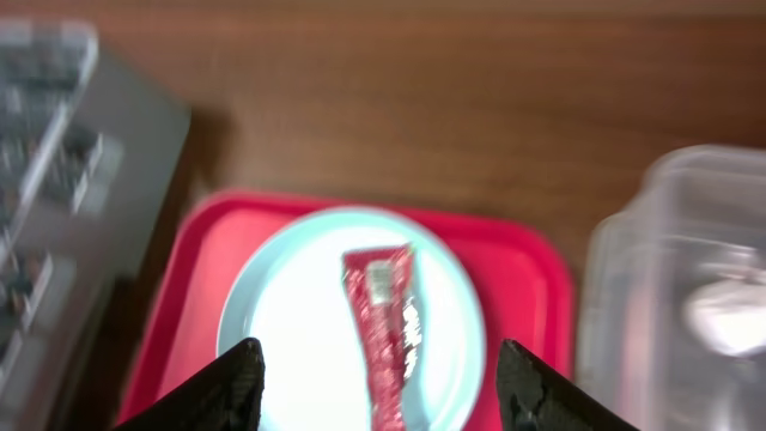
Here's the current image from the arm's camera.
The Euclidean distance from the gripper fingertips to the red wrapper is 189 mm.
For the fingertips to be even with the red tray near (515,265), the arm must advance 168 mm.
The lateral shift required before the jaws line up with the red tray is 97 mm to the right.
The light-blue plate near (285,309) lies roughly 214 mm from the fingertips.
